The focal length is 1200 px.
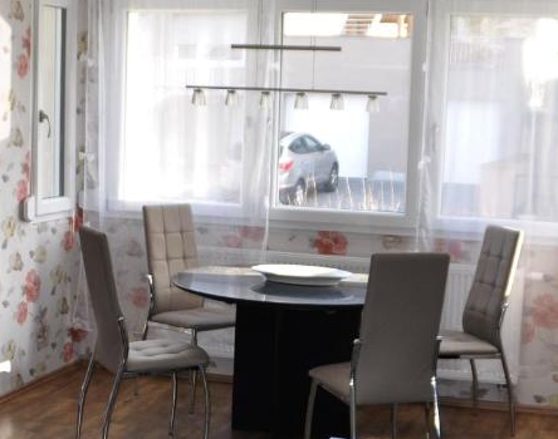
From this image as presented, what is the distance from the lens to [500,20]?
250 inches

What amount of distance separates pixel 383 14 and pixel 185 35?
3.62ft

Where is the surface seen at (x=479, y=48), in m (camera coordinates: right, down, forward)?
(1.03, -0.88, 6.38)

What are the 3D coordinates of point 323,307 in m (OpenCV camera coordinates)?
(0.18, 0.37, 5.03)

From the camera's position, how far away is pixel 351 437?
513 centimetres

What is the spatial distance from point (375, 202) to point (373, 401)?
1980 millimetres

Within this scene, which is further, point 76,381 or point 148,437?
point 76,381

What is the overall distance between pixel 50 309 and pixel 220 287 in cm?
173

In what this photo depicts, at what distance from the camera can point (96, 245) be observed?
495 centimetres

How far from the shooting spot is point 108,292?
4964mm

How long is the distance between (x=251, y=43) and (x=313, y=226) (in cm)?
108

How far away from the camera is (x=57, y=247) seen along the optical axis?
6.74 m

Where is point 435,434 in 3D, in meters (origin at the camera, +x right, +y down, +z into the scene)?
(0.65, 0.89, 5.01)

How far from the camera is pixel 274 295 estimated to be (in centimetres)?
516

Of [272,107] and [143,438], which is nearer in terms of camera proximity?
[143,438]

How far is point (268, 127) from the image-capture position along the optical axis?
670 centimetres

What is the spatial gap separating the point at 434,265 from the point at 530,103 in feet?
6.03

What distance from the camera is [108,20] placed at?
6.83 meters

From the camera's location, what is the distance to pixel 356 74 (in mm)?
6656

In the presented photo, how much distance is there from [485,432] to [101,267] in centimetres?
214
